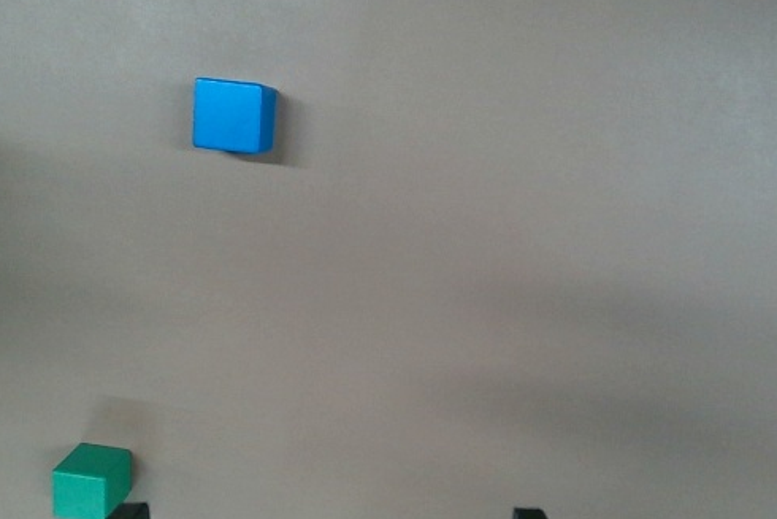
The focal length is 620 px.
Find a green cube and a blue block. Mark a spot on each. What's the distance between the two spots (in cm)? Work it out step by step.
Green cube: pixel (94, 475), depth ≈ 53.5 cm
Blue block: pixel (235, 113), depth ≈ 43.9 cm
Offset in the image plane ≈ 32.2 cm
Depth offset = 53.5 − 43.9 = 9.6 cm
Distance = √(offset in the image plane² + depth offset²) = √(32.2² + 9.6²) = 33.6 cm
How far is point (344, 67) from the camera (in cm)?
47.3
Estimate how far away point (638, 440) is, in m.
0.550
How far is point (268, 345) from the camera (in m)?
0.540
